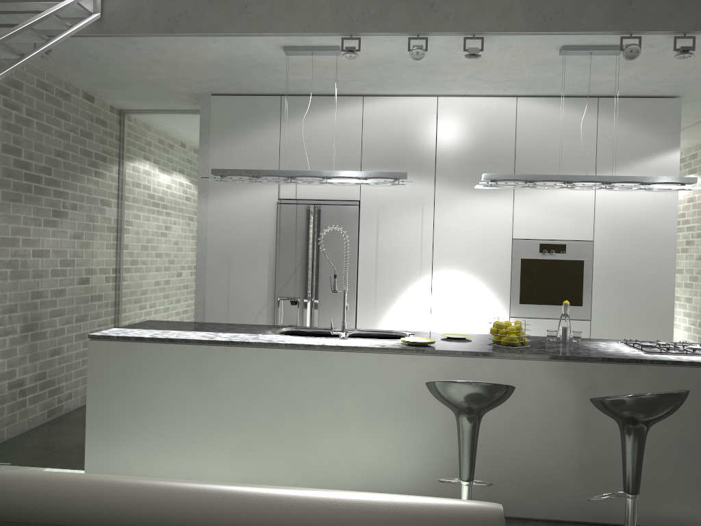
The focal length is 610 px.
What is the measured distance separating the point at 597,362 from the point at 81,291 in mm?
4594

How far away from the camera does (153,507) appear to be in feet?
6.67

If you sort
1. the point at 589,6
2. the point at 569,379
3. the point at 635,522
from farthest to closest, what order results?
the point at 589,6, the point at 569,379, the point at 635,522

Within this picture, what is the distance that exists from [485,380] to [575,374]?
1.68 feet

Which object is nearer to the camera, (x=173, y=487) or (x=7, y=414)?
(x=173, y=487)

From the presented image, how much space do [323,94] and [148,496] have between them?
425 cm

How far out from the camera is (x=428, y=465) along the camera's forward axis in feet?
11.8

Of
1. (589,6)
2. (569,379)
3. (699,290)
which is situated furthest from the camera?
(699,290)

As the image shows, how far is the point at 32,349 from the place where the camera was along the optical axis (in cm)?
504

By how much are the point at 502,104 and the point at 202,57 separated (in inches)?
103

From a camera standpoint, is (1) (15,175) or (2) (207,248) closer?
(1) (15,175)

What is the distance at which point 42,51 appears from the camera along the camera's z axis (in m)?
3.53

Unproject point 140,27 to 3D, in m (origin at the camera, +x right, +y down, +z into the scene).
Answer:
(-1.44, -1.62, 4.17)

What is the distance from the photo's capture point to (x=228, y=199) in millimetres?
5654

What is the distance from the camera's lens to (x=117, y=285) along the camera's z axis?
254 inches

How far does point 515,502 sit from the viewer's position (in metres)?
3.56

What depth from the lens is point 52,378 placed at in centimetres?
534

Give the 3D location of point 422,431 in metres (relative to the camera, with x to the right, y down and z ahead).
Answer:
(0.43, 1.00, 3.61)

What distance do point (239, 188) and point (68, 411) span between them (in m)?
2.58

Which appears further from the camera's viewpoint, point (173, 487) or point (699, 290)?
point (699, 290)

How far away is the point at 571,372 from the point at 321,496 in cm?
203

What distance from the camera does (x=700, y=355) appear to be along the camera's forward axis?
364 cm

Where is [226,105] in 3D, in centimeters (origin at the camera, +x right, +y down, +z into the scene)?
(-116, -147, 565)
